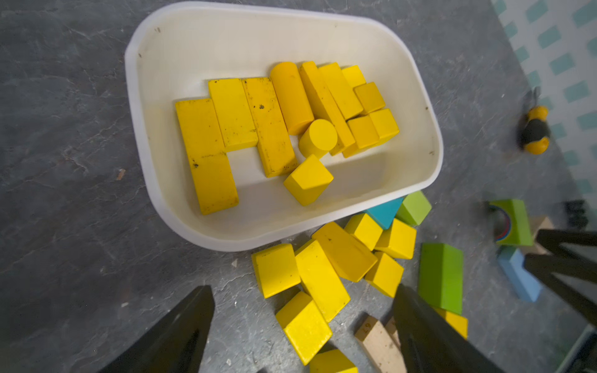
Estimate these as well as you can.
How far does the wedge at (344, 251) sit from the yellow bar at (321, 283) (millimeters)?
33mm

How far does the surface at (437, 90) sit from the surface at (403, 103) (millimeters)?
151mm

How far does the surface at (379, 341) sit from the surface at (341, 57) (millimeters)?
268mm

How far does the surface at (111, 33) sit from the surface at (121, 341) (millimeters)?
233mm

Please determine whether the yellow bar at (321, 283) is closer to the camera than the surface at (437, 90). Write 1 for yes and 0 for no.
1

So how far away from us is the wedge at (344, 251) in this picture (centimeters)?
18.7cm

